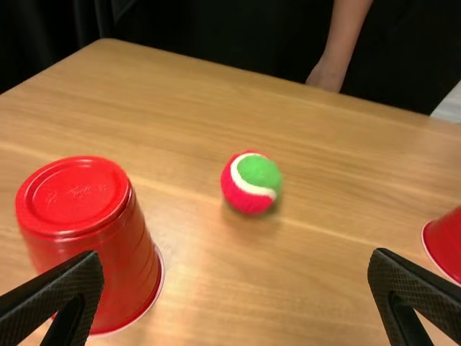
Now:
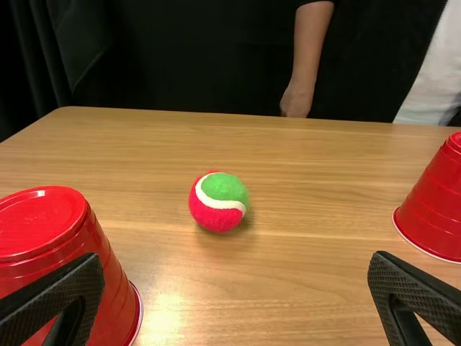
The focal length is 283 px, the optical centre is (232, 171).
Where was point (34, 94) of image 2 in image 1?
[77, 18]
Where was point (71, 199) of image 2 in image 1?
[115, 176]
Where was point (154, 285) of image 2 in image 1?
[176, 253]
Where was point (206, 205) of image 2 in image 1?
[239, 187]
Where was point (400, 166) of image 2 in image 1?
[443, 175]
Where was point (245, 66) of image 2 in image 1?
[302, 26]
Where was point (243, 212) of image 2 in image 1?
[273, 199]
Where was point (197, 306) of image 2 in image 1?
[213, 283]
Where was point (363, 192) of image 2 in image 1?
[398, 196]
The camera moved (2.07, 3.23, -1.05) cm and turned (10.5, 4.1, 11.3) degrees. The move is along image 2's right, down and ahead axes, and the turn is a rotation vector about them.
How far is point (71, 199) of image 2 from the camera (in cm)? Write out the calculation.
Same point in image 1: (115, 176)
Lens distortion: small
Corrected for the turn = (115, 176) rotated by (-10.5, -4.1, -11.3) degrees = (96, 256)
Disparity in y = 256 - 199 = 57 px
Pixels from centre = 256 - 171 = 85 px
Depth = (focal length * move down - pixels from centre * move ahead) / disparity = (283 * 3.23 - 85 * (-1.05)) / 57 = (914.09 - (-89.25)) / 57 = 1003.34 / 57 = 17.6 cm
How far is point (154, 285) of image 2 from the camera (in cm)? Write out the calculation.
Same point in image 1: (176, 253)
Lens distortion: small
Corrected for the turn = (176, 253) rotated by (-10.5, -4.1, -11.3) degrees = (174, 327)
Disparity in y = 327 - 285 = 42 px
Pixels from centre = 327 - 171 = 156 px
Depth = (focal length * move down - pixels from centre * move ahead) / disparity = (283 * 3.23 - 156 * (-1.05)) / 42 = (914.09 - (-163.8)) / 42 = 1077.89 / 42 = 25.7 cm
